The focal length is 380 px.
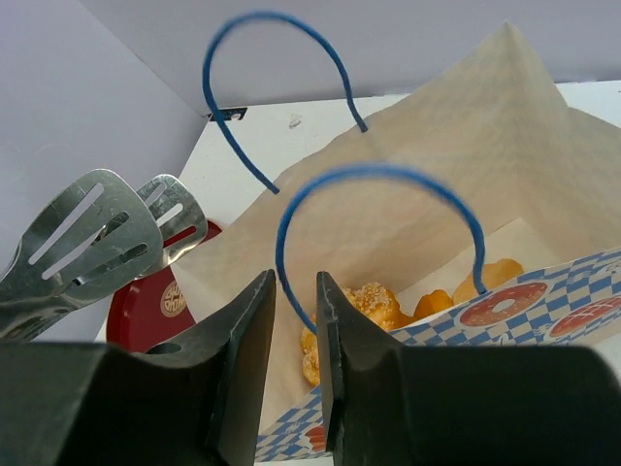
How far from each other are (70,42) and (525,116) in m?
0.772

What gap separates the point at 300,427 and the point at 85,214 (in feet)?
0.505

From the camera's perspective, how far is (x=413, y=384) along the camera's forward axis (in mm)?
33

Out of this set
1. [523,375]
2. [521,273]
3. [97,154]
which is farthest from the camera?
[97,154]

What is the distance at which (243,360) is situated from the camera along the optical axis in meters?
0.091

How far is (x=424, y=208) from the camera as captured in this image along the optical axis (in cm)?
34.8

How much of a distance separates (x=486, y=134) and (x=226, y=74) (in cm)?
60.2

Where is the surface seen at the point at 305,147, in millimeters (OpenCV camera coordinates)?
(-10, -165, 682)

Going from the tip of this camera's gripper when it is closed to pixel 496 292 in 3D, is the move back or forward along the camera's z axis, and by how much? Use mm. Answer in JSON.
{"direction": "forward", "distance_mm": 29}

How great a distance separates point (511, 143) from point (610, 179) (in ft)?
0.351

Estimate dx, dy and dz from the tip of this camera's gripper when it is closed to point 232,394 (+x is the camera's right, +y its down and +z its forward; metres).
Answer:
(-0.010, 0.017, -0.069)

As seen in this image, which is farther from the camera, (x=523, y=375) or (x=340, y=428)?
(x=340, y=428)

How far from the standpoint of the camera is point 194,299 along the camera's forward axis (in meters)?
0.275

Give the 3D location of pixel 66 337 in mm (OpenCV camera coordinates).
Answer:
(-478, 193, 736)

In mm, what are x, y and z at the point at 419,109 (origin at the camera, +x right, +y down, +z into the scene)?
(80, -94, 276)

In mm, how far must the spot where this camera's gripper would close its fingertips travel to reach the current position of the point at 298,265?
189

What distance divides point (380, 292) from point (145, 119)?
69.2cm

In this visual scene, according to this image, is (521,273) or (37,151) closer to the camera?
(521,273)

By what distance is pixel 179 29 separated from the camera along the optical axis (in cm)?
68.2

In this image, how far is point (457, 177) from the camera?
342mm

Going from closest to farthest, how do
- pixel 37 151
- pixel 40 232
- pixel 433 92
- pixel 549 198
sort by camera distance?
pixel 40 232 → pixel 433 92 → pixel 549 198 → pixel 37 151

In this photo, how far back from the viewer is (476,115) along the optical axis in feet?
0.961

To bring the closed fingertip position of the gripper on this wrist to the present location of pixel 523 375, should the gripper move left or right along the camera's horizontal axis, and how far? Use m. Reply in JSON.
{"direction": "right", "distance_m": 0.024}

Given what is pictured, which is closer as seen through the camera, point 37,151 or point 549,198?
point 549,198

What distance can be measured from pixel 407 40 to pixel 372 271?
0.355m

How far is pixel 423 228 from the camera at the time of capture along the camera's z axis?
37.3cm

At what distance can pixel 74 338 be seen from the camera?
0.747m
